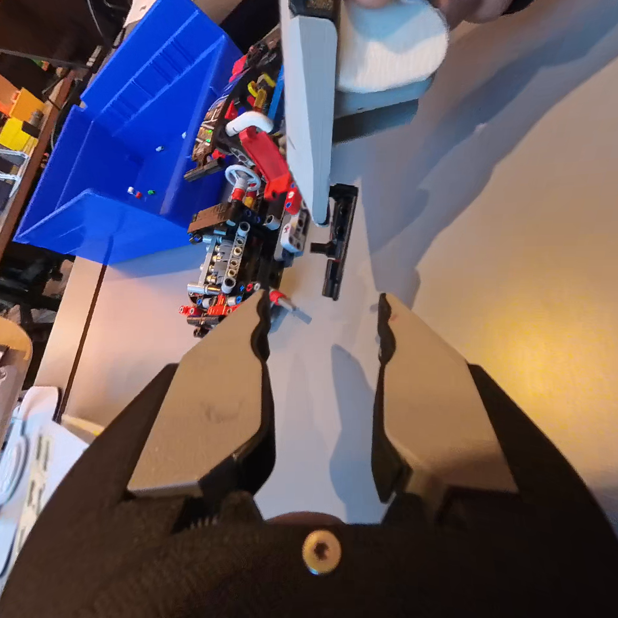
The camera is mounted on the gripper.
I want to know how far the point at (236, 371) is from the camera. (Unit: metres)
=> 0.090
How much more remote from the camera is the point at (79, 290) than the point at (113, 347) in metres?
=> 0.158
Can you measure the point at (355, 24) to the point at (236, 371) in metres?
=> 0.126
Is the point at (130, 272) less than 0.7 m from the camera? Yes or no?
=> Yes.
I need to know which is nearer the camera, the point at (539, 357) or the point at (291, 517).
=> point at (539, 357)
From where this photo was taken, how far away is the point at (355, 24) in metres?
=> 0.120
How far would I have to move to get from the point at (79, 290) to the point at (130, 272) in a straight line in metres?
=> 0.180
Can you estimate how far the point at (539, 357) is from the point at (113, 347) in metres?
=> 0.422
